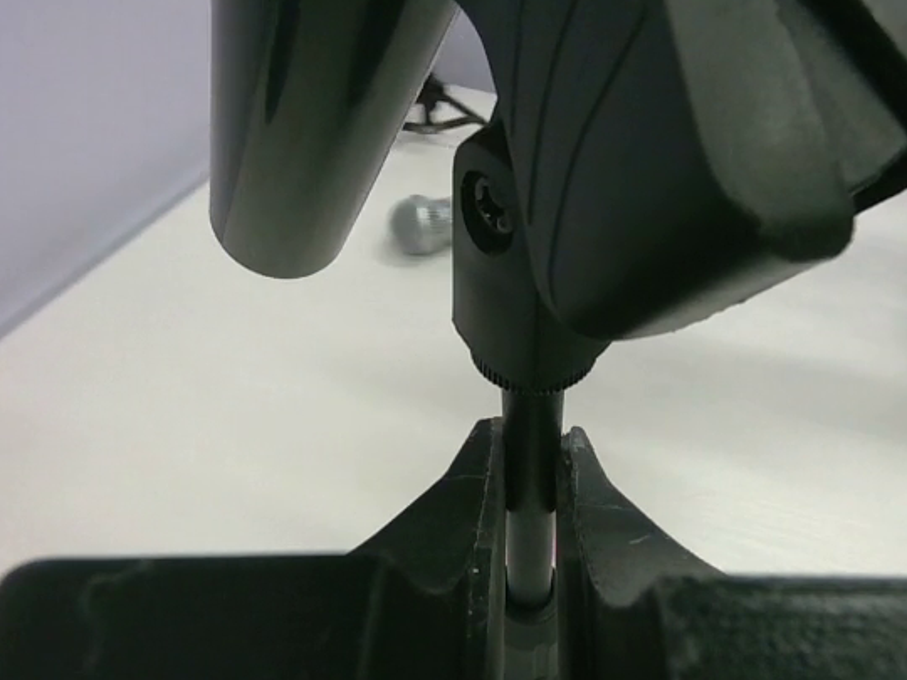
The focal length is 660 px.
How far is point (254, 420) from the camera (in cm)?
45.4
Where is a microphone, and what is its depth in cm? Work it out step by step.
Pixel: (422, 222)
Edges: (421, 195), (421, 256)
Size in pixels = 256 - 195 = 61 px
Actual size ≈ 5.1 cm
Depth = focal length × actual size / size in pixels = 660 × 5.1 / 61 = 55.2 cm
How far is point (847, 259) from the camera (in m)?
0.609
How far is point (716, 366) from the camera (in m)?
0.507
